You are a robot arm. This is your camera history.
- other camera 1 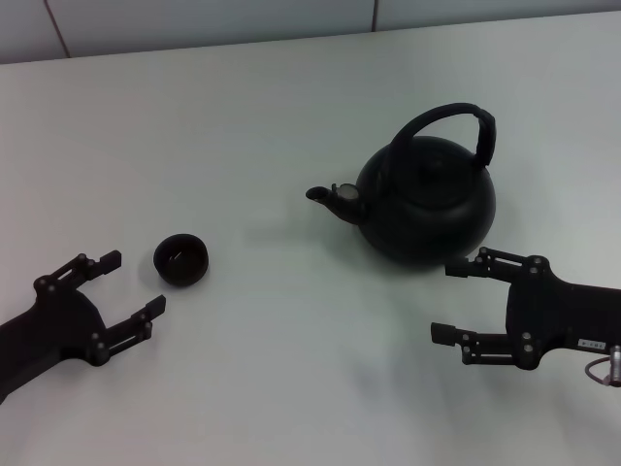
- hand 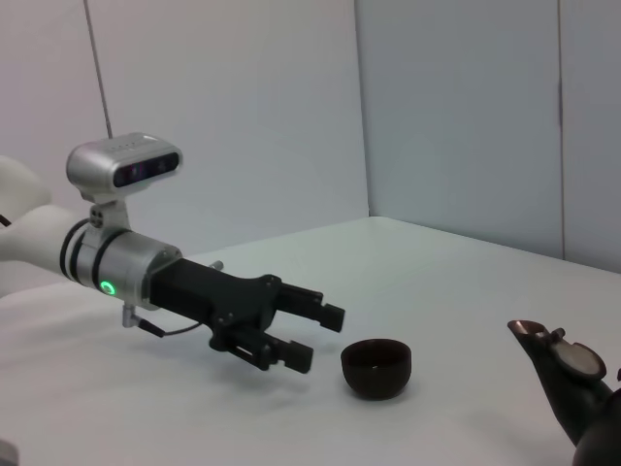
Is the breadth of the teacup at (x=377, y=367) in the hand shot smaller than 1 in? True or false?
False.

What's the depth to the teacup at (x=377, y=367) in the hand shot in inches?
17.5 in.

